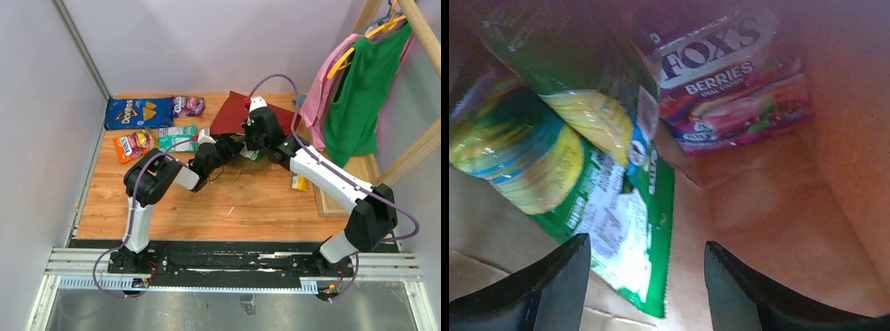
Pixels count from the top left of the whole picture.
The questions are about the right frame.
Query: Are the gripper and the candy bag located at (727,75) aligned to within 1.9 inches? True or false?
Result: false
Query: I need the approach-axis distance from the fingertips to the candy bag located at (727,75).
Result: 16 centimetres
